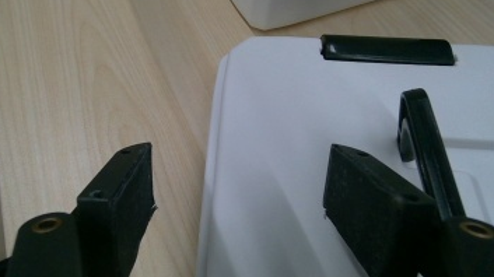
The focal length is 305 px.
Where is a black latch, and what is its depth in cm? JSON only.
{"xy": [386, 49], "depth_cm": 16.0}
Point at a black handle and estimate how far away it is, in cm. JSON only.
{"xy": [427, 147], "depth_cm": 8.5}
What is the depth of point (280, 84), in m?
0.154
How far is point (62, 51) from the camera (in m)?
0.204
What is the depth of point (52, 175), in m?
0.164
